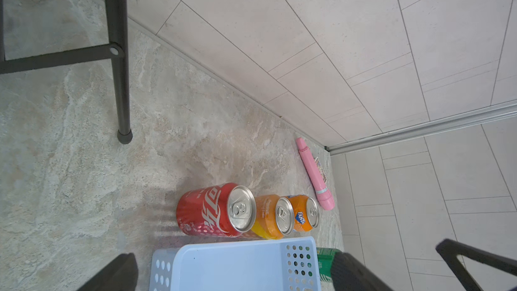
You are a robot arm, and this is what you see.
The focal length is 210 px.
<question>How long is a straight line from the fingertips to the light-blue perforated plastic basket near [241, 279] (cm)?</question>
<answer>33.6 centimeters</answer>
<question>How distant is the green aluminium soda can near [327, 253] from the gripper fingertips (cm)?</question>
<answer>44.9 centimeters</answer>
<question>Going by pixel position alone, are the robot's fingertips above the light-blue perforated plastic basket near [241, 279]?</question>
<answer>yes</answer>
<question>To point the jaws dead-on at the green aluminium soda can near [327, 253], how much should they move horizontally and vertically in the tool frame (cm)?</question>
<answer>right: 19.9 centimeters and down: 32.2 centimeters</answer>
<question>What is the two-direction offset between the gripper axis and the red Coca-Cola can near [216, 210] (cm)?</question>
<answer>left: 2.4 centimeters and down: 9.8 centimeters</answer>
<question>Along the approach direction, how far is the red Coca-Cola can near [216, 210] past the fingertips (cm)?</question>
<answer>12.9 centimeters</answer>
